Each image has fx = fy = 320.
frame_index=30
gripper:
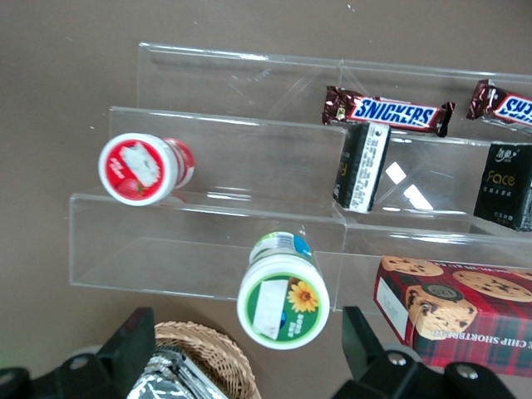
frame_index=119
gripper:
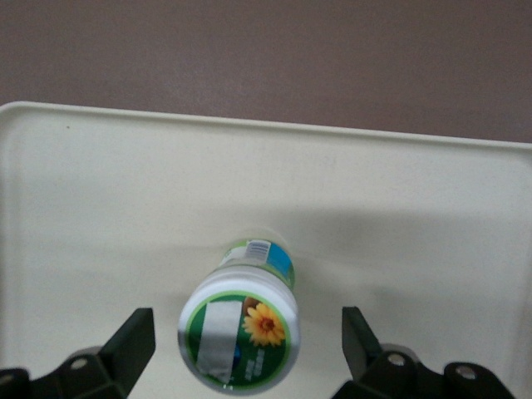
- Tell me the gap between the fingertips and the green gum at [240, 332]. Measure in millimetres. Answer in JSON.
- {"value_mm": 14}
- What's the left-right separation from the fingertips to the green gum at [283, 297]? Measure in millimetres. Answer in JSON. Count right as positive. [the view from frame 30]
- {"right_mm": 17}
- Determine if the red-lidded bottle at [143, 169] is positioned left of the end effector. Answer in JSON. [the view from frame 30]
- {"value": true}
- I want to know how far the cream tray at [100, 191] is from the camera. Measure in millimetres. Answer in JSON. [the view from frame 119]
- {"value_mm": 226}
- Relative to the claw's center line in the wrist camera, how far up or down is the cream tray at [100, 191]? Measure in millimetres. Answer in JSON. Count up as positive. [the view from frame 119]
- {"up_mm": 50}
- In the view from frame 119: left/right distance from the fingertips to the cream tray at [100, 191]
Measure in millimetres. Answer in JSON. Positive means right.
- {"right_mm": -111}
